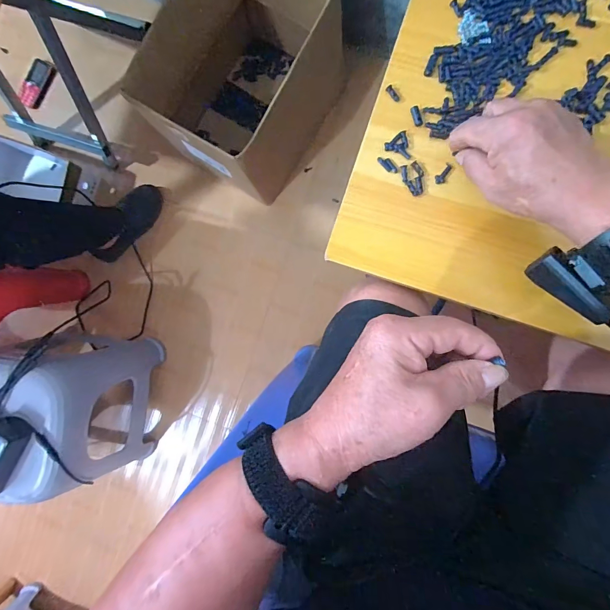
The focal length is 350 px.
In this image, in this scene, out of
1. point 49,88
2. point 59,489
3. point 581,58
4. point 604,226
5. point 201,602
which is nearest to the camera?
point 201,602

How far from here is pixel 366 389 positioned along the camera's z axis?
0.196 meters

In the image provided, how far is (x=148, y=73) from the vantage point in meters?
0.732

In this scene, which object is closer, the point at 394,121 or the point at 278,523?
the point at 278,523

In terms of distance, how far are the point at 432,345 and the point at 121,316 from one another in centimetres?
96.6

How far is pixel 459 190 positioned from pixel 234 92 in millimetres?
755

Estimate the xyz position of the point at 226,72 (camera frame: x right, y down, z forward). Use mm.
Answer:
(-189, -557, 833)

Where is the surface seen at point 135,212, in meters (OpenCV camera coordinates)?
(-0.447, -0.244, 0.916)

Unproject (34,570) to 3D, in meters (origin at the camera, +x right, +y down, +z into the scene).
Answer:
(-0.788, 0.773, 1.013)

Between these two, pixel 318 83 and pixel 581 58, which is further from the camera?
pixel 318 83

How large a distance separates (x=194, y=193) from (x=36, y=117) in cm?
52.5

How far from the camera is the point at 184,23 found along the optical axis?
2.359 feet

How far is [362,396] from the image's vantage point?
196 millimetres

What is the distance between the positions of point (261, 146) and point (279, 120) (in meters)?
0.057

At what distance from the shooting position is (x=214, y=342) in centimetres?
91.6

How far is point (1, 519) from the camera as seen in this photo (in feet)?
3.465

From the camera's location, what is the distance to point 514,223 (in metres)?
0.331

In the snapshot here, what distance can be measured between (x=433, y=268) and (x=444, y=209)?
5.9cm

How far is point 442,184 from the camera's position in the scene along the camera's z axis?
34.4cm

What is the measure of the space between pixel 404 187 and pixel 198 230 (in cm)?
69.5

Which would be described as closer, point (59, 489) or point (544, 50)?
point (544, 50)

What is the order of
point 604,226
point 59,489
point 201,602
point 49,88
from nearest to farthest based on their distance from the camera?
point 201,602 → point 604,226 → point 59,489 → point 49,88

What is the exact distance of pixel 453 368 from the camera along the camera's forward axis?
0.207 meters
